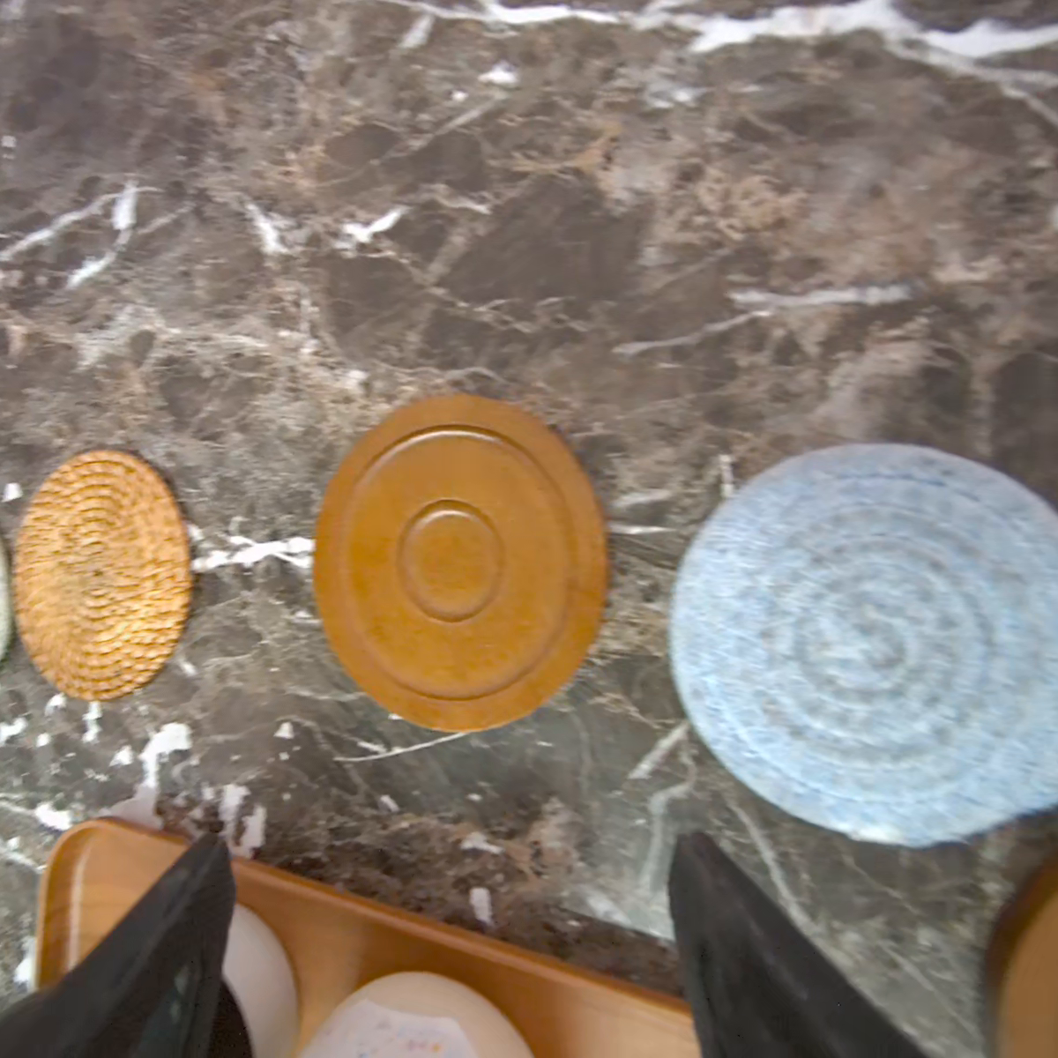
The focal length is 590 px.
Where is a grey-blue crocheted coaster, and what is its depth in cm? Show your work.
Position in the image: (901, 655)
Edges: (838, 829), (962, 458)
Apparent span = sqrt((962 - 838)**2 + (829 - 458)**2) = 391 px
True span ~ 10.3 cm
Depth = focal length * true span / apparent span = 590 * 10.3 / 391 = 15.5 cm
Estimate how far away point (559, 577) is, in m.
0.20
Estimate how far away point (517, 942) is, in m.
0.20
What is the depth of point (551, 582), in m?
0.20
